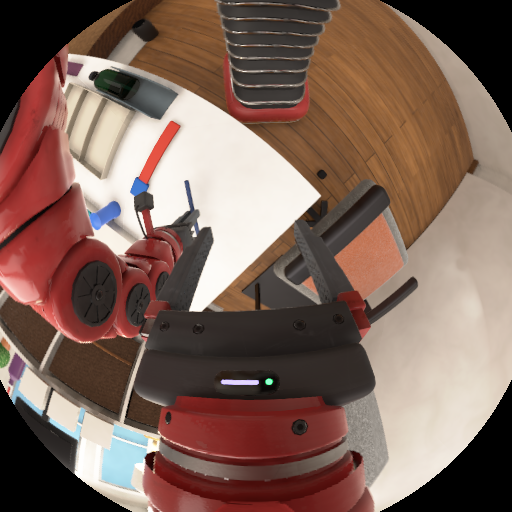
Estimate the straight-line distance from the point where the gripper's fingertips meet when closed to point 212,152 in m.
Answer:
0.298

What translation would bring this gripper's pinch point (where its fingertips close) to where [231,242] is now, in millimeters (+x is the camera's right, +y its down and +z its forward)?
(-67, -13, 315)

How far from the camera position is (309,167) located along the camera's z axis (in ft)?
3.306

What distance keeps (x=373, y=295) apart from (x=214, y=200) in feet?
5.790

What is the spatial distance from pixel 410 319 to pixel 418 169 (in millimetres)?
1343

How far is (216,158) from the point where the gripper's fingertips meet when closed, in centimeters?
29.2

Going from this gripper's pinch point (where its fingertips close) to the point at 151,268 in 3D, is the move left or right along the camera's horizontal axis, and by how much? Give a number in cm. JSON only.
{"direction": "left", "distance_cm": 11.0}

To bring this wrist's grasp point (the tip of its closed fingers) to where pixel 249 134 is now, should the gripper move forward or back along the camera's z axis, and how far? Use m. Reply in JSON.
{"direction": "forward", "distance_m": 0.156}

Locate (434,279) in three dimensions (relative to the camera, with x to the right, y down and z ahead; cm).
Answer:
(160.7, 21.2, 92.7)

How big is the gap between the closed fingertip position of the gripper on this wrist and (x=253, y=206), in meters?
0.277

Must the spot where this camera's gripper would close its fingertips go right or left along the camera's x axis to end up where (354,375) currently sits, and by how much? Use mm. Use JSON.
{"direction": "right", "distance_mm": 32}

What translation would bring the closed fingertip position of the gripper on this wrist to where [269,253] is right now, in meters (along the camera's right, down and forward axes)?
(0.113, 0.005, 1.221)

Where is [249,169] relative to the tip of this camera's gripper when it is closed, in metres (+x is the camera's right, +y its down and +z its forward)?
(-0.012, -0.180, 0.205)

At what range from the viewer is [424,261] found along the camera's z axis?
1.090 m

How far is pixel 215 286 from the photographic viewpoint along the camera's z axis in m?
0.577

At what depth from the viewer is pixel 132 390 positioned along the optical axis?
27.94 inches

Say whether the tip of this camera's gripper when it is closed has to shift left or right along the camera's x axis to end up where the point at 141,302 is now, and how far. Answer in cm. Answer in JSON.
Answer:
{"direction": "left", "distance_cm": 9.9}

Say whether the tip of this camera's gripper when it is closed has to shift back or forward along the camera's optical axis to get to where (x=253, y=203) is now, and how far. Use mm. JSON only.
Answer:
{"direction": "forward", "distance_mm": 253}

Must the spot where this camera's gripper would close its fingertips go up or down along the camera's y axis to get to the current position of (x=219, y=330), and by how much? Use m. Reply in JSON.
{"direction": "down", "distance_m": 0.052}

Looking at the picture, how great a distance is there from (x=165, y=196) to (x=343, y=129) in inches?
46.34
